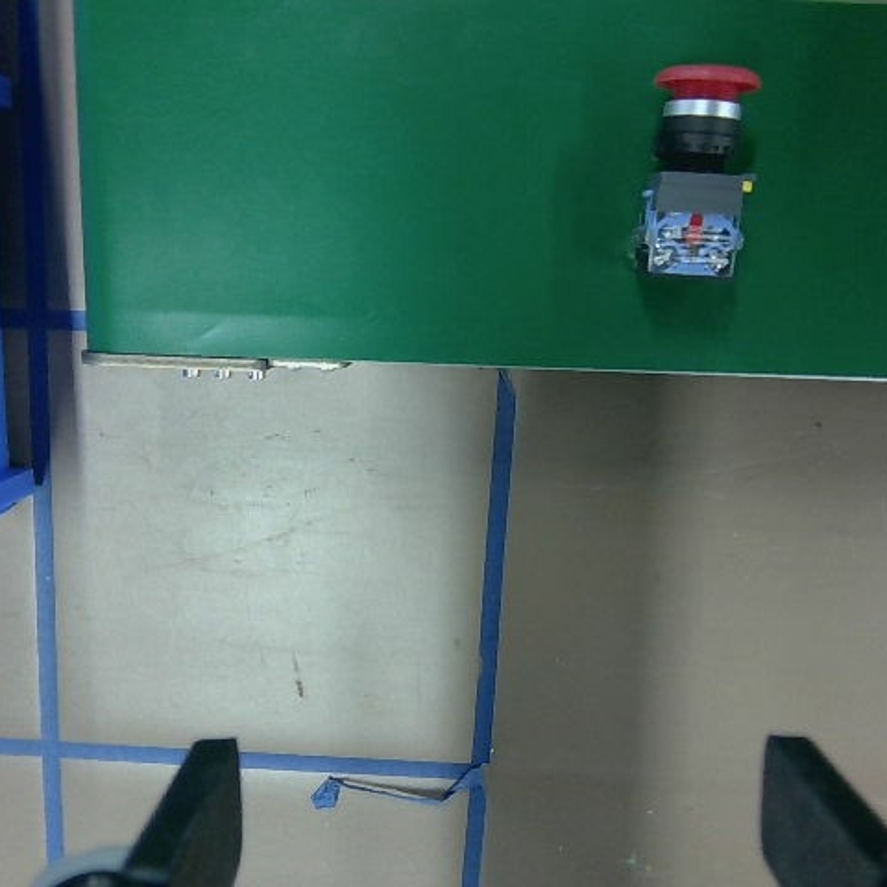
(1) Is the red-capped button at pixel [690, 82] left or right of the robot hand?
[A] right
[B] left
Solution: A
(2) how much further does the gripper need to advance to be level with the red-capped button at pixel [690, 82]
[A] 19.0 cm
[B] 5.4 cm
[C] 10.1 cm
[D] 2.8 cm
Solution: A
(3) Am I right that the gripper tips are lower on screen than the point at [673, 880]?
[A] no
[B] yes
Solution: A
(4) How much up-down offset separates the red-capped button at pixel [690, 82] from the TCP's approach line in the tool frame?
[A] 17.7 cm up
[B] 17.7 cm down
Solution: A
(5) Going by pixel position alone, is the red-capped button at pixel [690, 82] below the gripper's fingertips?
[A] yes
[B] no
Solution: B
